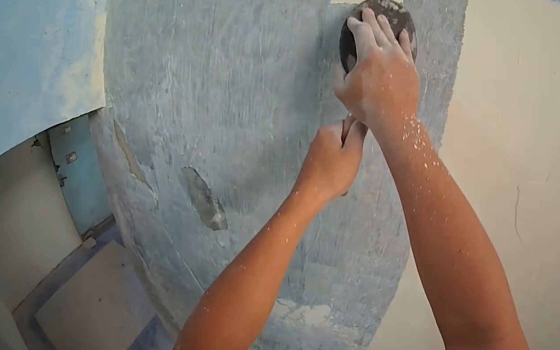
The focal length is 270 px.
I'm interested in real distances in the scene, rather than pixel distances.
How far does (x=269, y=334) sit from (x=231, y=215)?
1.811 ft

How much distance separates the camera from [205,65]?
527mm

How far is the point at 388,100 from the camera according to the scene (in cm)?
27.3

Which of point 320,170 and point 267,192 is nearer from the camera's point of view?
point 320,170

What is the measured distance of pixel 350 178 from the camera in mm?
316

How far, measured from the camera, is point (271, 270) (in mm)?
286

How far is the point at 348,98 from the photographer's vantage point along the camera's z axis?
0.301 meters

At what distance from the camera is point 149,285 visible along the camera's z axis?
1228 mm

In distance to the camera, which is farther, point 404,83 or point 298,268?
point 298,268

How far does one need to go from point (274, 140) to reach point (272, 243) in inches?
11.08

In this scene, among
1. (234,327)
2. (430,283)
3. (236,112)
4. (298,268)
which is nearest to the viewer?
(430,283)

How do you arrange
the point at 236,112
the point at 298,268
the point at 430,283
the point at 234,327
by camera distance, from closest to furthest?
the point at 430,283 → the point at 234,327 → the point at 236,112 → the point at 298,268

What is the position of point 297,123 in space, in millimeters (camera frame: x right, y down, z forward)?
(30, -94, 494)

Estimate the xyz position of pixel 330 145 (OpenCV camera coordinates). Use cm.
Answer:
(6.0, -3.6, 32.3)

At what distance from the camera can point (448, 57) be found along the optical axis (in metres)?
0.324

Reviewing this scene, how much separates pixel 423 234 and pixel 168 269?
104.7 cm

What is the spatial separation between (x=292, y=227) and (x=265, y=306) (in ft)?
0.321

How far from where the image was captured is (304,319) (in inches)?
30.57

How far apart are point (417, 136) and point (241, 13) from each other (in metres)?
0.387

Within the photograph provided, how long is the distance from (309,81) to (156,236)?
0.819 meters

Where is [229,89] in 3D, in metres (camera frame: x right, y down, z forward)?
(-0.106, -0.168, 0.528)

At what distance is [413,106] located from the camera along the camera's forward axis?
11.31 inches

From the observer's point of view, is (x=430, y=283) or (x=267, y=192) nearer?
(x=430, y=283)
